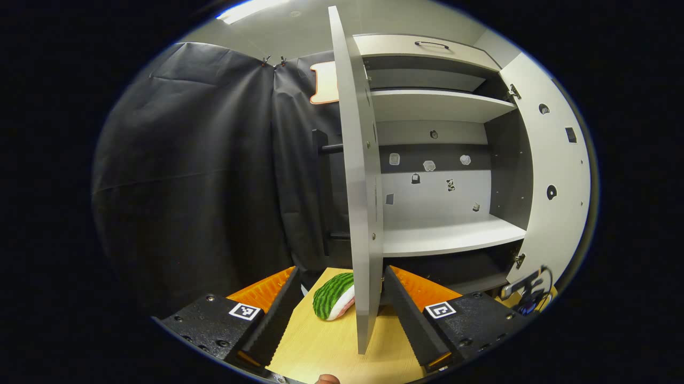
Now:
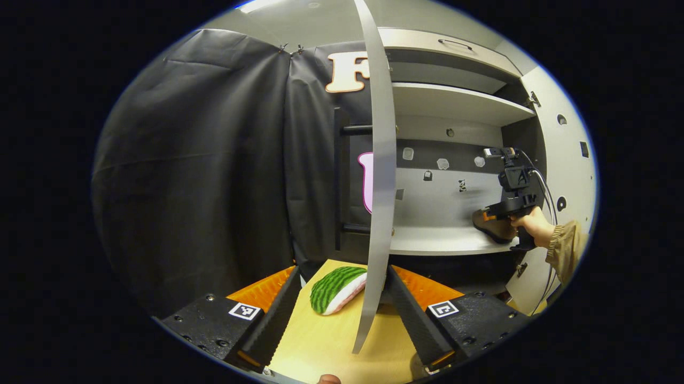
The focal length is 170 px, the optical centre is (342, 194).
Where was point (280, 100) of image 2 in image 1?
[267, 114]
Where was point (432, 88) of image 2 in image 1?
[410, 94]
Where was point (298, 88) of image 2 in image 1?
[283, 102]
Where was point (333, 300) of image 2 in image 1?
[335, 305]
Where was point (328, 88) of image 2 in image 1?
[312, 100]
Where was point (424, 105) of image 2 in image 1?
[405, 110]
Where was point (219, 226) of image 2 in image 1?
[219, 242]
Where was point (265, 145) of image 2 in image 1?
[255, 161]
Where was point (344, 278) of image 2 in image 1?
[344, 284]
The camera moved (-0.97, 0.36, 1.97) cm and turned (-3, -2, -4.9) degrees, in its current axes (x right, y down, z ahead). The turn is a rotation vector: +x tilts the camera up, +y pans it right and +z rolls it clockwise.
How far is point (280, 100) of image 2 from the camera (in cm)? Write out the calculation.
Same point in image 1: (267, 114)
Lens distortion: too large to triangulate
Depth ≈ 61.5 cm
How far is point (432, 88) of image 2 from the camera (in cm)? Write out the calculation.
Same point in image 1: (410, 94)
Lens distortion: too large to triangulate
Depth ≈ 28.5 cm
